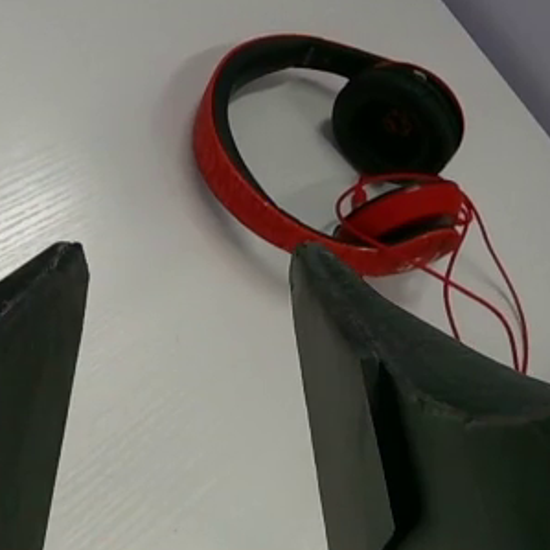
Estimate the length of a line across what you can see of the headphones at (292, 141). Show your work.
Real span ≈ 16.5 cm
Opposite edges: (197, 114), (460, 190)
Apparent span = √((460 - 197)² + (190 - 114)²) = 274 px
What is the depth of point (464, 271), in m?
0.531
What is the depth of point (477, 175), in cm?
58.2
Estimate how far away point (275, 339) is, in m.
0.439
